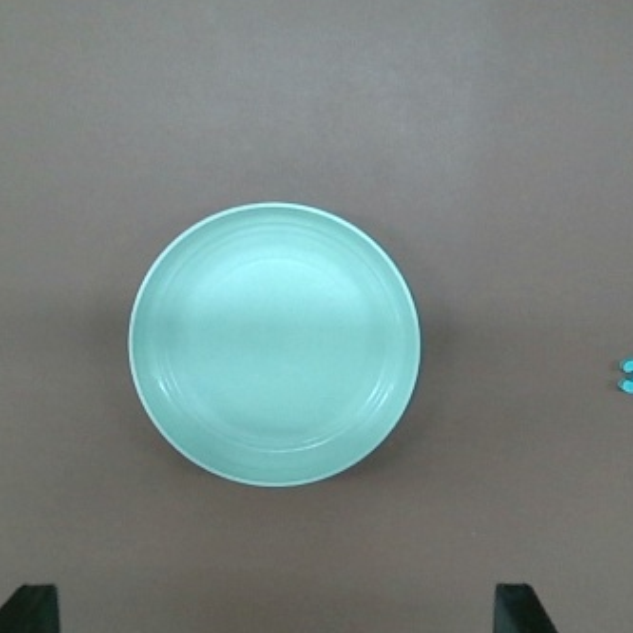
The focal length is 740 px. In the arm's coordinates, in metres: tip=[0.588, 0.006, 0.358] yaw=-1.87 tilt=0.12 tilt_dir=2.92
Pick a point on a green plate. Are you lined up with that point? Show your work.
Green plate: at (274, 331)
Spot straight below the gripper: (305, 305)
Offset right in the picture ≈ -0.023 m
Offset up in the picture ≈ -0.018 m
Picture right, in the arm's axes = (cos(yaw), sin(yaw)) = (cos(-1.87), sin(-1.87)) = (-0.295, -0.956)
Picture up, in the arm's axes = (-sin(yaw), cos(yaw)) = (0.956, -0.295)
Move = offset right · picture right + offset up · picture up = -0.023 · (-0.295, -0.956) + (-0.018) · (0.956, -0.295) = (-0.010, 0.027) m
Goal = tip + move = (0.588, 0.006) + (-0.010, 0.027) = (0.578, 0.033) m
Length of the move = √((-0.010)² + 0.027²) = 0.029 m
Lined up (within 0.02 m)? 0.029 ≥ 0.02, so no
